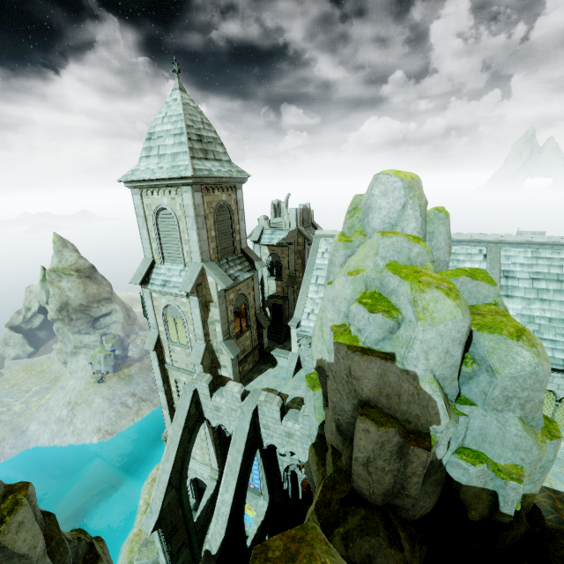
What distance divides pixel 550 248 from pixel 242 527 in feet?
79.6

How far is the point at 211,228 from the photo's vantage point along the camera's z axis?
17.2 metres

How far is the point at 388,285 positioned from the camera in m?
8.86

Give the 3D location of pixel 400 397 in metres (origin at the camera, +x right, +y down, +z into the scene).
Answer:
(3.38, 3.28, 8.05)

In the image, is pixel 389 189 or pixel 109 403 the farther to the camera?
pixel 109 403

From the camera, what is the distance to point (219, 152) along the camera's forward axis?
18.0 meters

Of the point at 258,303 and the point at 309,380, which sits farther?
the point at 258,303

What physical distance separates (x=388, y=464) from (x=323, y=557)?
3035 millimetres

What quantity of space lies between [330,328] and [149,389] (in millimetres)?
62193

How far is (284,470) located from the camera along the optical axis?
17766mm

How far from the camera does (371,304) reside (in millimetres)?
8633

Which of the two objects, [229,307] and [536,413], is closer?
[536,413]

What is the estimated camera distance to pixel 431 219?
438 inches

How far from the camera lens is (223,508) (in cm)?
1448

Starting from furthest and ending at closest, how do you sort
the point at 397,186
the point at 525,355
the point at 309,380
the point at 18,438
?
the point at 18,438 → the point at 309,380 → the point at 397,186 → the point at 525,355

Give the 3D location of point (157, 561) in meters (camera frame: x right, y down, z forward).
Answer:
(-13.43, 30.14, 30.38)

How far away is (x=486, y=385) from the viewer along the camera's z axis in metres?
8.35

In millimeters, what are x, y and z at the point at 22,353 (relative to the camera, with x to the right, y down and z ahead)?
(-62121, 17191, 67500)

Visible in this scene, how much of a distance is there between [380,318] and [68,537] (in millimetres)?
8039

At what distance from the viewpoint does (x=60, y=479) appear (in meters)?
46.3

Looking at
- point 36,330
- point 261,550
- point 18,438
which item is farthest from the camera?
point 36,330

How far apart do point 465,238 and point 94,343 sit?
6978 cm

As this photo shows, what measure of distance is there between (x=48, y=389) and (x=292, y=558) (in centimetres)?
7547
